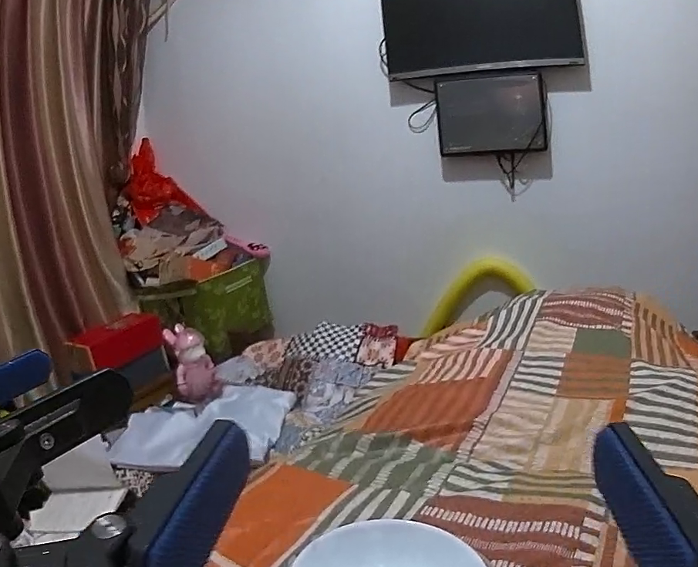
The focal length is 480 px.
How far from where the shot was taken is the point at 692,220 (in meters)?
1.420

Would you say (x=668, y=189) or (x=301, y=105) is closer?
(x=668, y=189)

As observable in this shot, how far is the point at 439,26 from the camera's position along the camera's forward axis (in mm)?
1558

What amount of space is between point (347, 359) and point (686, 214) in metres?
1.334

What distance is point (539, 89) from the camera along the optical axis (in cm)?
147.7

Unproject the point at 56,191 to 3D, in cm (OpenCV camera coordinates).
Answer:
(-122.2, -38.4, 168.3)

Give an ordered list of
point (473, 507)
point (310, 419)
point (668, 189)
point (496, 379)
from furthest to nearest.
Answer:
point (668, 189), point (310, 419), point (496, 379), point (473, 507)

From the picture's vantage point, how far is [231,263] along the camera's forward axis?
204.0 centimetres

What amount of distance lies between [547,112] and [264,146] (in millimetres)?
1204

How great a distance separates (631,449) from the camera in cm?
9.6

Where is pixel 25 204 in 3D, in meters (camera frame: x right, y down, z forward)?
(-1.303, -0.321, 1.567)

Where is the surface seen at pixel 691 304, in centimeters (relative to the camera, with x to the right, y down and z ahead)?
(130.9, 6.8, 149.3)

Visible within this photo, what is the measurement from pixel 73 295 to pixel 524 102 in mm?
1874

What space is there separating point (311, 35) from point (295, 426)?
1.592m

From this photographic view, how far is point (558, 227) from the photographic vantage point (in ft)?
5.409

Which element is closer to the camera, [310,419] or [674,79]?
[310,419]

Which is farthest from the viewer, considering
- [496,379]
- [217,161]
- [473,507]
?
[217,161]

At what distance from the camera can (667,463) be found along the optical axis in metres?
0.489

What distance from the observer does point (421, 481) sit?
537mm

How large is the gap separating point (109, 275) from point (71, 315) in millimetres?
239

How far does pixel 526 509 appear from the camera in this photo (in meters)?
0.442

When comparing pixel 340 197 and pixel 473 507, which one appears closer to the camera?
pixel 473 507

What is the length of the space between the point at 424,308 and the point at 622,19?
1.413 m
